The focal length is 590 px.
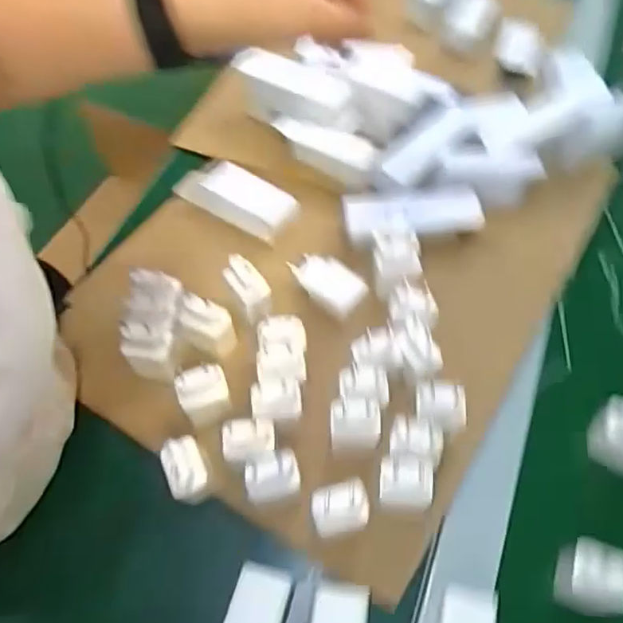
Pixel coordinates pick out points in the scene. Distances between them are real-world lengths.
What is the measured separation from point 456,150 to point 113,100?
2.054 feet

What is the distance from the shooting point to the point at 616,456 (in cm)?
47.7

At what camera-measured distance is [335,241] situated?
2.078 feet

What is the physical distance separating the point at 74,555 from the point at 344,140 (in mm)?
449

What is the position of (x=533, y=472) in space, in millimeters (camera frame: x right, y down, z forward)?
(218, 158, 562)

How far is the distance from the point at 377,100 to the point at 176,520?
18.06 inches

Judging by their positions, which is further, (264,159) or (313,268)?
(264,159)

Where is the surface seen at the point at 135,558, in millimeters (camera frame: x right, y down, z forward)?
(-134, 188, 464)

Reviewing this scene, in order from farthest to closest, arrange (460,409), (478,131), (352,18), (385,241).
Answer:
(478,131) → (385,241) → (460,409) → (352,18)

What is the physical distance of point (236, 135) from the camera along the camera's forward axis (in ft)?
2.21

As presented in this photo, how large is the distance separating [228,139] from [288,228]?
0.438 ft

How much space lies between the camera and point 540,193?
653mm

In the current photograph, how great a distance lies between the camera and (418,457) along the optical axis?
43.2cm

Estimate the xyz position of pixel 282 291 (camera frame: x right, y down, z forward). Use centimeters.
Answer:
(-2.8, -2.0, 58.7)

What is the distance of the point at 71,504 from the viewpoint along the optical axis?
1.563 ft

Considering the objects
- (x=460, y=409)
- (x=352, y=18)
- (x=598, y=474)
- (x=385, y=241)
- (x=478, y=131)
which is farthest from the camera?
(x=598, y=474)

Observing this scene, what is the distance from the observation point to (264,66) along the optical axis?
0.66m

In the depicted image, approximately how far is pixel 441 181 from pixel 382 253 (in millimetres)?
109

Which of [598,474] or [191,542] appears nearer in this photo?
[191,542]

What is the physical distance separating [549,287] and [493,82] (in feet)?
1.00

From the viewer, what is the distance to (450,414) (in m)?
0.45

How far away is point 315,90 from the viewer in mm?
640
